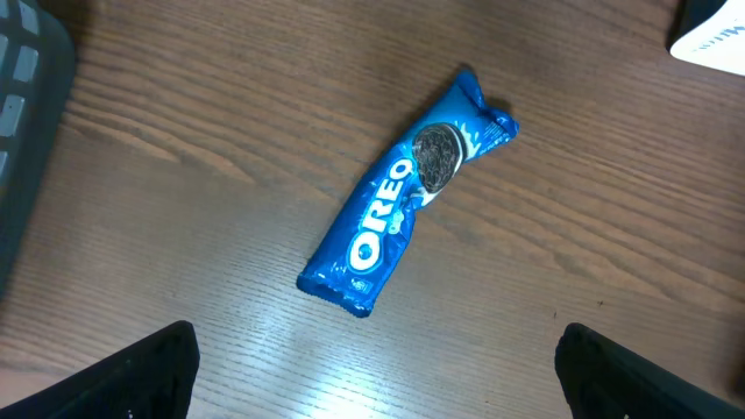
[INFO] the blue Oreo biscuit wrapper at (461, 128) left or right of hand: right
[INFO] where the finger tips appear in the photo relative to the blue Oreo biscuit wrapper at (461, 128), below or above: below
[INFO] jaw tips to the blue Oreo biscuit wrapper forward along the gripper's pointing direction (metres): 0.189
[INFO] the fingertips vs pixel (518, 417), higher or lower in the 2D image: higher
